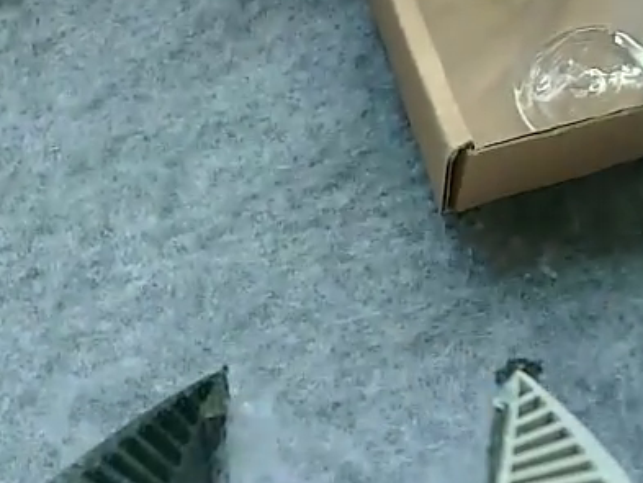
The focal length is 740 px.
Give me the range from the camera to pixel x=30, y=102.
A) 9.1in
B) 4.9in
A)
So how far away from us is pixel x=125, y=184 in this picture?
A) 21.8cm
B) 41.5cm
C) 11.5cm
A)
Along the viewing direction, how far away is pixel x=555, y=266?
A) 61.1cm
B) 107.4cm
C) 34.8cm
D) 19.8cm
D)
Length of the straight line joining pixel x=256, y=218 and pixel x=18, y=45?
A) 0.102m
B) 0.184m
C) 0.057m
A)
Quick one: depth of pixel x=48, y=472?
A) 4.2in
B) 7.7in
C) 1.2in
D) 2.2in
B)
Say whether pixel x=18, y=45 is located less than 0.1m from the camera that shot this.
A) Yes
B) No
B)
